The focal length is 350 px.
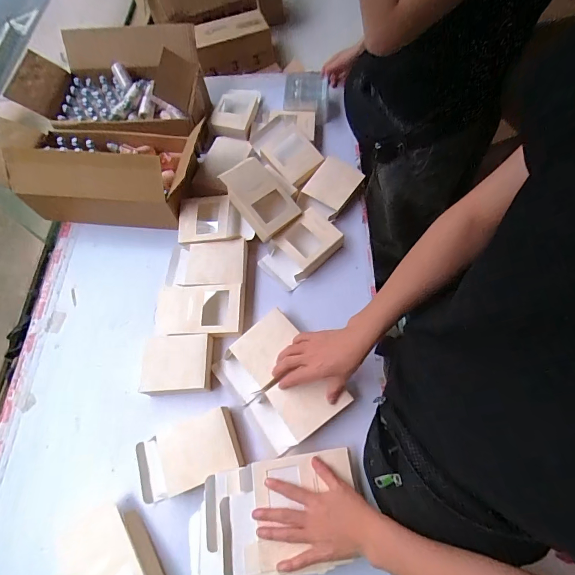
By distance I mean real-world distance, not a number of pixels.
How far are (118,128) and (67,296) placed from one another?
356 millimetres

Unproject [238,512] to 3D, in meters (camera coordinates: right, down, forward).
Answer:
(-0.065, 0.300, 0.477)

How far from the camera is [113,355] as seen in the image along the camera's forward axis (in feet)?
2.103

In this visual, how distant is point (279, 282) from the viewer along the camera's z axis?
0.663m

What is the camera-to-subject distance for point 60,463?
1.875 feet

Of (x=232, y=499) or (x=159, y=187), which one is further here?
(x=159, y=187)

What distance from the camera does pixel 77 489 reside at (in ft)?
1.824

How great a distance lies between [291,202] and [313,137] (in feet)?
0.567

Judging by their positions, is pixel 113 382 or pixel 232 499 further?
pixel 113 382

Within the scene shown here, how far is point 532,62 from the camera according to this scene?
1.748 ft

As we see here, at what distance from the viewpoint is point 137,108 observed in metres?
0.777

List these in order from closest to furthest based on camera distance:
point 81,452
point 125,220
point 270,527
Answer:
point 270,527 < point 81,452 < point 125,220

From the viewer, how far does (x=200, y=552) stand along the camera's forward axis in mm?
464

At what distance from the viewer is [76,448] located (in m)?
0.581

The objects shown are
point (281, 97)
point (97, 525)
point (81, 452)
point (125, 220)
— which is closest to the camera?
point (97, 525)

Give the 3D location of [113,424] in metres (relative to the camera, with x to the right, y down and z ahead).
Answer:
(-0.283, 0.223, 0.593)

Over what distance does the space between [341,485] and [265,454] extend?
13.0cm

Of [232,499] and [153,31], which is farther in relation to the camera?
[153,31]

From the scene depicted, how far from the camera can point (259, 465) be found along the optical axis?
50.1 cm

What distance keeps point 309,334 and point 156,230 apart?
1.333ft

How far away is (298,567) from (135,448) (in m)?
0.296

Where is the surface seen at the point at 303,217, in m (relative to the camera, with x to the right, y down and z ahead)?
(0.032, -0.135, 0.676)

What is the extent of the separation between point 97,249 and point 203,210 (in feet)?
0.754
